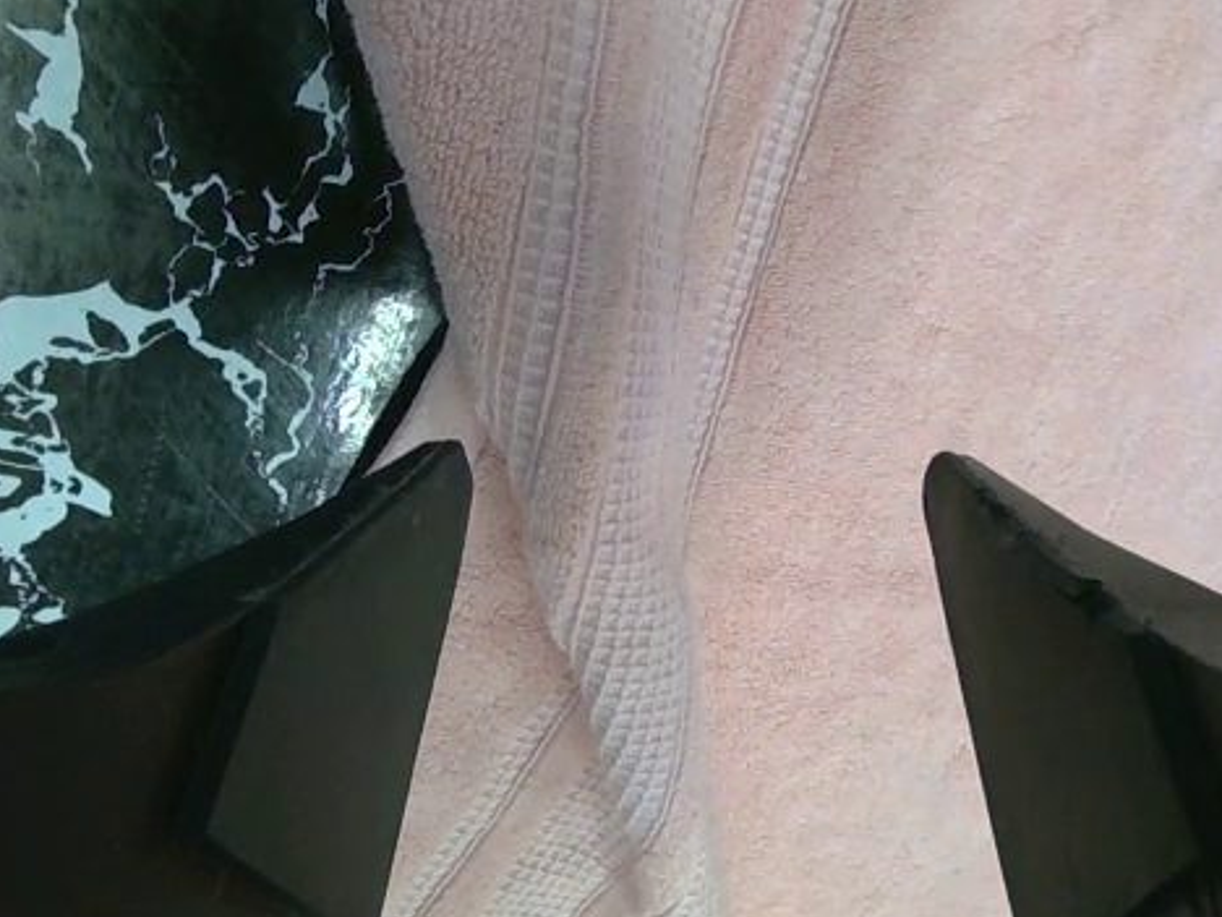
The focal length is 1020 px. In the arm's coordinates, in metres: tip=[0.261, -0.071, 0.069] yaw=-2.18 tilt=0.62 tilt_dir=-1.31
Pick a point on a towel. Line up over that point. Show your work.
Towel: at (842, 150)
Going straight down, the gripper lands at: (568, 326)
Offset right in the image ~ 0.059 m
Offset up in the image ~ 0.030 m
Image right, in the arm's axes = (cos(yaw), sin(yaw)) = (cos(-2.18), sin(-2.18)) = (-0.572, -0.820)
Image up, in the arm's axes = (-sin(yaw), cos(yaw)) = (0.820, -0.572)
Move = offset right * image right + offset up * image up = 0.059 * (-0.572, -0.820) + 0.030 * (0.820, -0.572) = (-0.009, -0.066) m
Goal = tip + move = (0.261, -0.071) + (-0.009, -0.066) = (0.252, -0.137) m
Length of the move = sqrt((-0.009)**2 + (-0.066)**2) = 0.067 m
Already lined up (within 0.02 m)? 0.067 >= 0.02, so no
